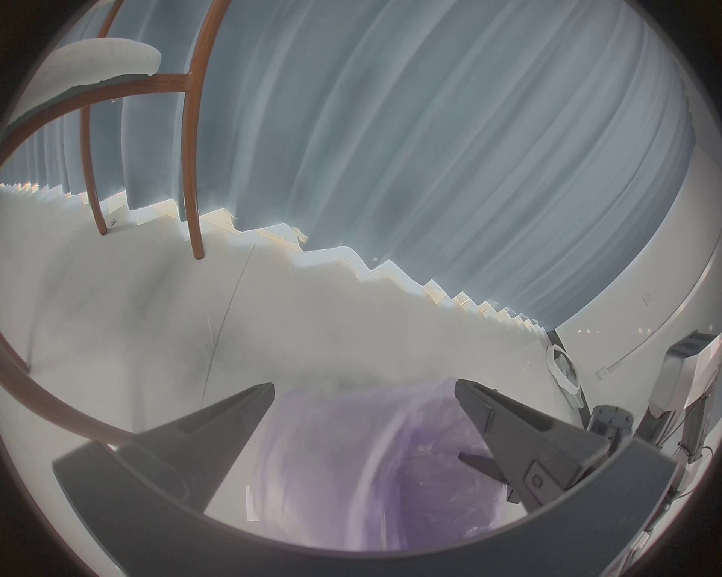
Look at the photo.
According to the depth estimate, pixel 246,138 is 12.5 inches from the camera.
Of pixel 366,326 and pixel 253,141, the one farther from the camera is pixel 366,326.
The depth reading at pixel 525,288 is 32.6 inches.
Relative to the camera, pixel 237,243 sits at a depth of 19.5 inches.
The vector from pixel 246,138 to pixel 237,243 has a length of 11.2 inches.
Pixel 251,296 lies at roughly 16.7 inches from the camera.
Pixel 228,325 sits 14.0 inches from the camera.
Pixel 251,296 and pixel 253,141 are 13.6 inches apart.
